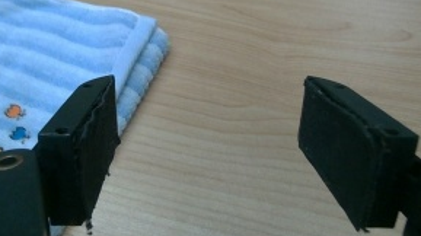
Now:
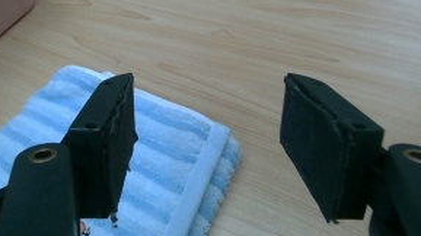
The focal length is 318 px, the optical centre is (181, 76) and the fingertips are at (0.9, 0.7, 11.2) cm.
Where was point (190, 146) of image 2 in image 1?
[118, 33]
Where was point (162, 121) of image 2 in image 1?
[94, 23]
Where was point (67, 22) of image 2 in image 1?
out of view
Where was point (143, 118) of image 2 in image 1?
[76, 23]
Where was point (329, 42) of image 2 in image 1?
out of view
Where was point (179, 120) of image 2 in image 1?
[109, 16]
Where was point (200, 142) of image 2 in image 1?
[127, 30]
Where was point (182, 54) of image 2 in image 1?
out of view
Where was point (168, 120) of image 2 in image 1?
[99, 20]
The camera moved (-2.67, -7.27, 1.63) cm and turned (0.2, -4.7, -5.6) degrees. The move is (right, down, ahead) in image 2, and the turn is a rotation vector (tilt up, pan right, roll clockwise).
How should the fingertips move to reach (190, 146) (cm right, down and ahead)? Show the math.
Same point in image 1: (118, 33)
Lens distortion: small
Corrected for the turn = (118, 33) rotated by (-0.2, 4.7, 5.6) degrees = (149, 30)
Shift in y = 30 − 146 = -116 px
Pixels from centre = 30 − 76 = -46 px
Depth = (focal length × move down − pixels from centre × move ahead) / shift = (318 × (-7.27) − (-46) × 1.63) / (-116) = (-2311.86 − (-74.98)) / (-116) = -2236.88 / (-116) = 19.3 cm
Right of the camera = (x − centre x) × depth / focal length = (190 − 181) × 19.3 / 318 = 0.5 cm
Down from the camera = (y − centre y) × depth / focal length = (146 − 76) × 19.3 / 318 = 4.2 cm
From the fingertips = (right, down, depth) − fingertips = (0.5, 4.2, 19.3) − (0.9, 0.7, 11.2) = (-0.4, 3.5, 8.1) cm
Between the fingers? no
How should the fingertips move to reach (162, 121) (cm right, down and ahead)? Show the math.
Same point in image 1: (94, 23)
Lens distortion: small
Corrected for the turn = (94, 23) rotated by (-0.2, 4.7, 5.6) degrees = (127, 18)
Shift in y = 18 − 121 = -103 px
Pixels from centre = 18 − 76 = -58 px
Depth = (focal length × move down − pixels from centre × move ahead) / shift = (318 × (-7.27) − (-58) × 1.63) / (-103) = (-2311.86 − (-94.54)) / (-103) = -2217.32 / (-103) = 21.5 cm
Right of the camera = (x − centre x) × depth / focal length = (162 − 181) × 21.5 / 318 = -1.3 cm
Down from the camera = (y − centre y) × depth / focal length = (121 − 76) × 21.5 / 318 = 3.0 cm
From the fingertips = (right, down, depth) − fingertips = (-1.3, 3.0, 21.5) − (0.9, 0.7, 11.2) = (-2.2, 2.3, 10.3) cm
Between the fingers? no
